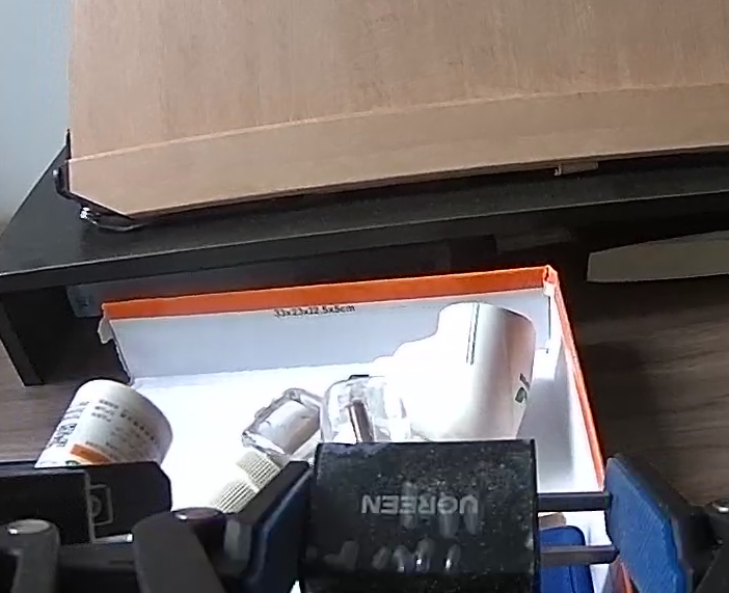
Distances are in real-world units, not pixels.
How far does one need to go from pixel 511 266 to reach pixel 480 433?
109 millimetres

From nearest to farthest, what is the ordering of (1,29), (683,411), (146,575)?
(146,575) < (683,411) < (1,29)

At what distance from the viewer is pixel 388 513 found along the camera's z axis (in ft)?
0.421

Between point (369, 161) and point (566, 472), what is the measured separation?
17.2 centimetres

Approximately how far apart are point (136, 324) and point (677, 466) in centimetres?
27.1

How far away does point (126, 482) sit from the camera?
0.503ft

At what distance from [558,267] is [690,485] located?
0.467ft

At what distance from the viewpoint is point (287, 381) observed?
1.274ft

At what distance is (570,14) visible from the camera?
375 mm

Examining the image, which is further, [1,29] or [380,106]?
[1,29]

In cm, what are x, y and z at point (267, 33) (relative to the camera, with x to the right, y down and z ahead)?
(-5.3, -13.7, 39.0)

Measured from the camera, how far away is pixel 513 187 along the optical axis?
1.208 feet

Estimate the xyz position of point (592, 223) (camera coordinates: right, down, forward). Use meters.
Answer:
(0.114, -0.037, 0.378)

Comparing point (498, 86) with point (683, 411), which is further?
point (498, 86)

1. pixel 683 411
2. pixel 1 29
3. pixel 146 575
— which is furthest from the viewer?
pixel 1 29

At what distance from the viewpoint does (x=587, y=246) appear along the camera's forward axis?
389mm

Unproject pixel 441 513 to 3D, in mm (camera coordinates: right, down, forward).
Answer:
(13, 37, 127)

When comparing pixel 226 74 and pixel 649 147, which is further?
pixel 226 74

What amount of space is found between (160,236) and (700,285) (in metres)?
0.292

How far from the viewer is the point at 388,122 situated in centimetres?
37.0

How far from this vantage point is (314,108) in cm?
38.9

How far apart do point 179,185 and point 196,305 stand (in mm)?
61

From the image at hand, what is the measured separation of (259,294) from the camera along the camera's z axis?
1.230ft
